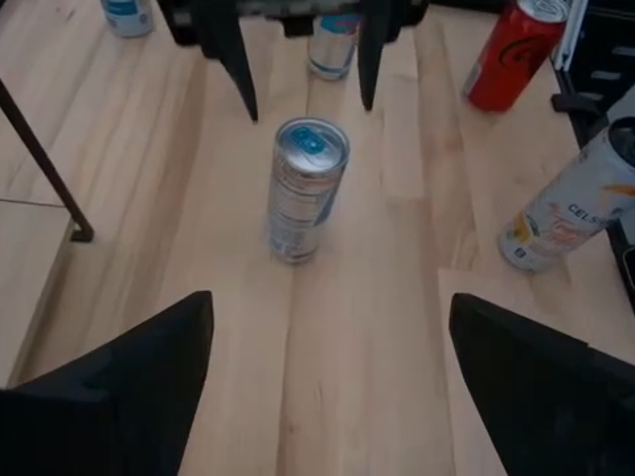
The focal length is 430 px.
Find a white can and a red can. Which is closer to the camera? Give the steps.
White can: at (122, 19), depth ≈ 50.0 cm
Red can: at (525, 37), depth ≈ 44.4 cm
Compare the depths: 44.4 < 50.0
Answer: red can
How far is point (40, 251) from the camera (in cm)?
33.0
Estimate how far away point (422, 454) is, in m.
0.335
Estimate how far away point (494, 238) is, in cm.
44.1
